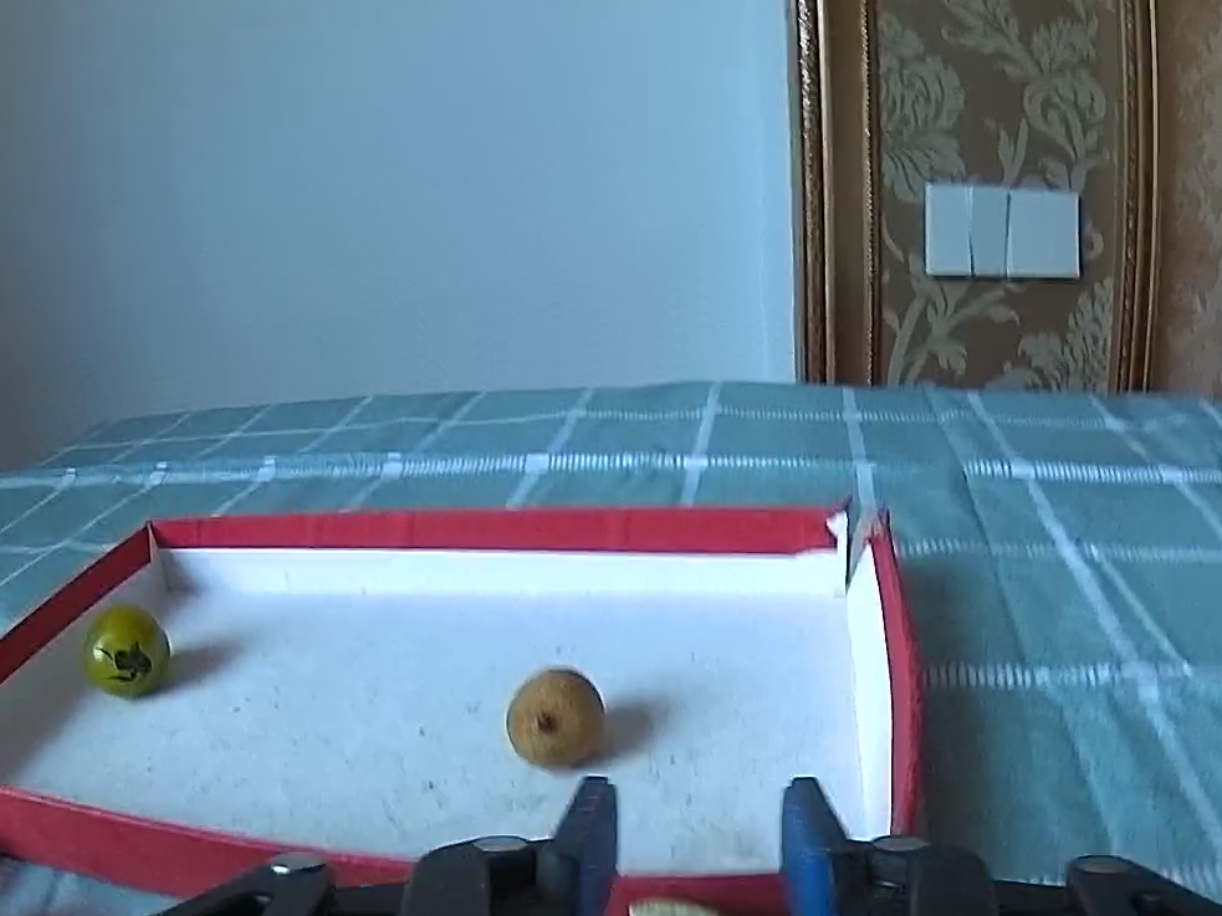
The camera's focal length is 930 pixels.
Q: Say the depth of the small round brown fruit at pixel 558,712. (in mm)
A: It's 261 mm away.
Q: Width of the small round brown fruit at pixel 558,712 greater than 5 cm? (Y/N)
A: N
